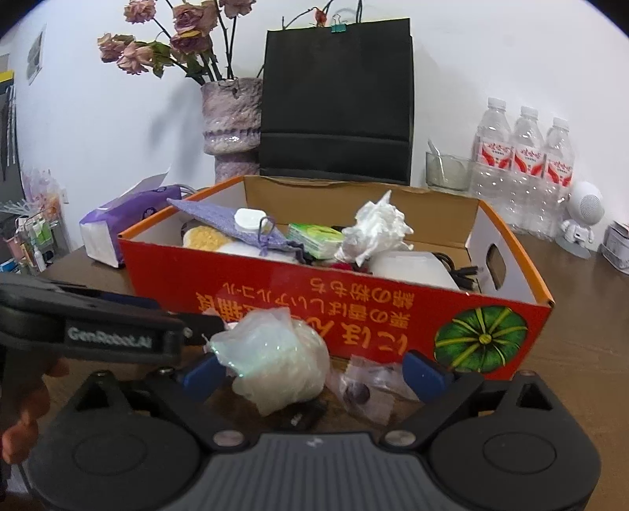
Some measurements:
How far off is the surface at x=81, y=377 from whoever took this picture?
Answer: 17.0 centimeters
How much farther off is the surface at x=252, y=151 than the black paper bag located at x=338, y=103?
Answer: 12.9 centimeters
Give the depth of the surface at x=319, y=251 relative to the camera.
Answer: 26.7 centimeters
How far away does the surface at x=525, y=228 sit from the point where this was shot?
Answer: 42.9 centimeters
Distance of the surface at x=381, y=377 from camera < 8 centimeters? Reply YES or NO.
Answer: NO
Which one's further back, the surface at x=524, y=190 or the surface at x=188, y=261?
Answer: The surface at x=524, y=190
